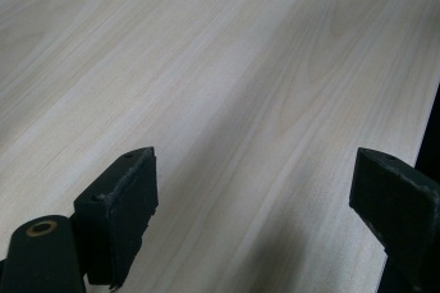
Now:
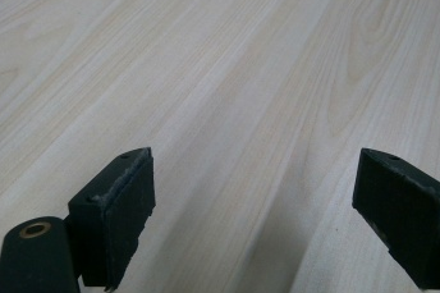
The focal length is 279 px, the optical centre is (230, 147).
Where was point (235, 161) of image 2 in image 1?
[221, 104]
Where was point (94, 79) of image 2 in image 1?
[104, 39]
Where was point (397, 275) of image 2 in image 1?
hidden
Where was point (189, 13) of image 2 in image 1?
out of view
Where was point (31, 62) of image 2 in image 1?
[53, 26]
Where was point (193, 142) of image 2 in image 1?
[186, 88]
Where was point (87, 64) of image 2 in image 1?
[99, 27]
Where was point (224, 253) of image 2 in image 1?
[207, 175]
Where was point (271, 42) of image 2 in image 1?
[261, 6]
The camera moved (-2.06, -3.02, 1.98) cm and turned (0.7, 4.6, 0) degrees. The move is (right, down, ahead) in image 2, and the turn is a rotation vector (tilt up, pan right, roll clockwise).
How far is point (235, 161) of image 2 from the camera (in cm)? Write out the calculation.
In image 1: (221, 104)
Lens distortion: small
With the camera's turn undone = (221, 104) rotated by (-0.7, -4.6, 0) degrees = (199, 107)
Disparity in y = 107 − 161 = -54 px
Pixels from centre = 107 − 147 = -40 px
Depth = (focal length × move down − pixels from centre × move ahead) ÷ disparity = (279 × (-3.02) − (-40) × 1.98) ÷ (-54) = (-842.58 − (-79.2)) ÷ (-54) = -763.38 ÷ (-54) = 14.1 cm
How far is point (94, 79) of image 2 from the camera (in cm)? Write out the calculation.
In image 1: (104, 39)
Lens distortion: small
With the camera's turn undone = (104, 39) rotated by (-0.7, -4.6, 0) degrees = (77, 39)
Disparity in y = 39 − 79 = -40 px
Pixels from centre = 39 − 147 = -108 px
Depth = (focal length × move down − pixels from centre × move ahead) ÷ disparity = (279 × (-3.02) − (-108) × 1.98) ÷ (-40) = (-842.58 − (-213.84)) ÷ (-40) = -628.74 ÷ (-40) = 15.7 cm
